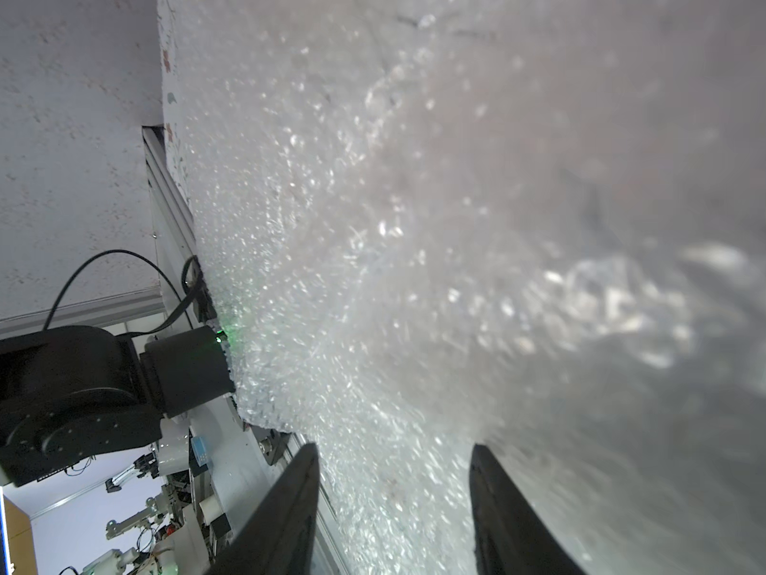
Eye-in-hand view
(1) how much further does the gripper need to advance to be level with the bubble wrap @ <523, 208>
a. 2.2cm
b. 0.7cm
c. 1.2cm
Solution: a
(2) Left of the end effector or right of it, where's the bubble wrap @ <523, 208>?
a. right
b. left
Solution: a
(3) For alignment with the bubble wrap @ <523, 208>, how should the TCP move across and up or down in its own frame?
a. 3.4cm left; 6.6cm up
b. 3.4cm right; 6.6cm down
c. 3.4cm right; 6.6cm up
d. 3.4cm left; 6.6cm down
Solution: c
